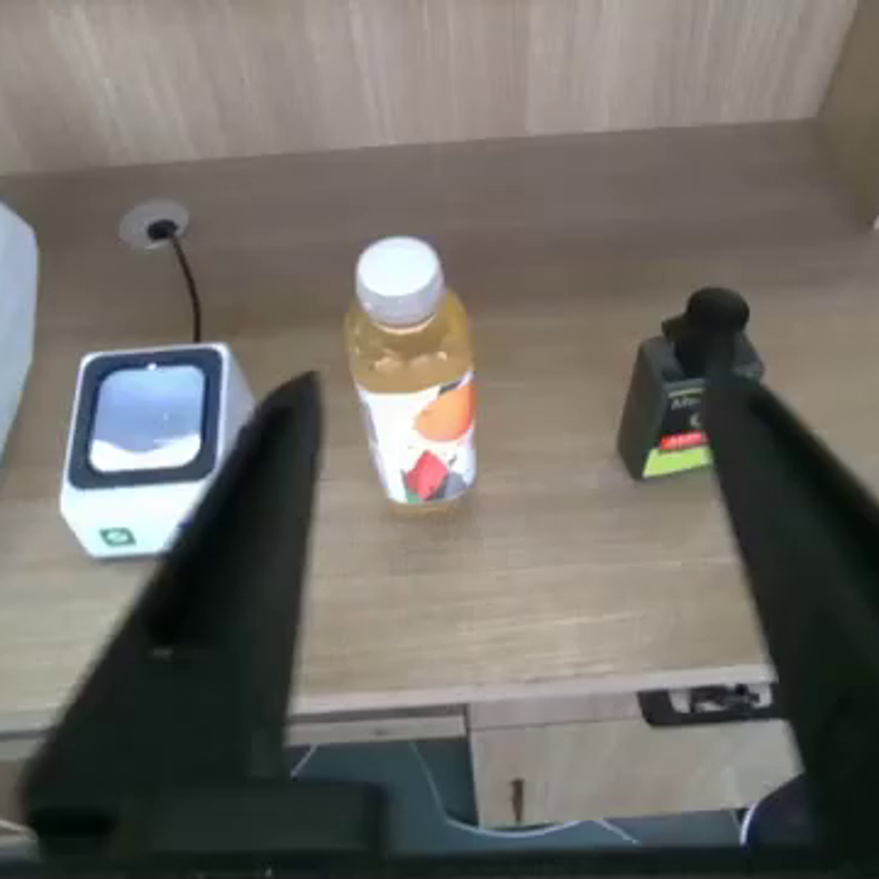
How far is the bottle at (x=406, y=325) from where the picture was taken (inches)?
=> I'd estimate 15 in.
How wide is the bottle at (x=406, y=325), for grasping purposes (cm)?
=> 6 cm or so.
